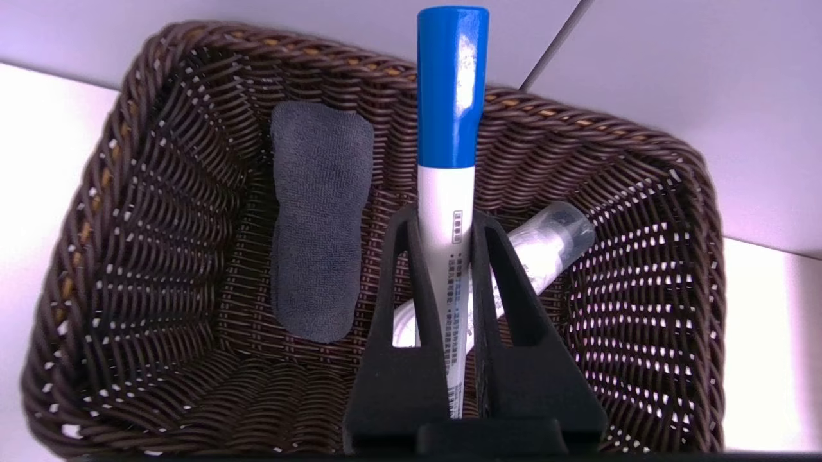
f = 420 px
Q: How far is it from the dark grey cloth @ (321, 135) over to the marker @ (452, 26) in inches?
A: around 5.3 in
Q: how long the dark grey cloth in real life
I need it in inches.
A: around 5.0 in
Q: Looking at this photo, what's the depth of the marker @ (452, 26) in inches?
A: around 3.8 in
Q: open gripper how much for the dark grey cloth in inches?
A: around 1.8 in
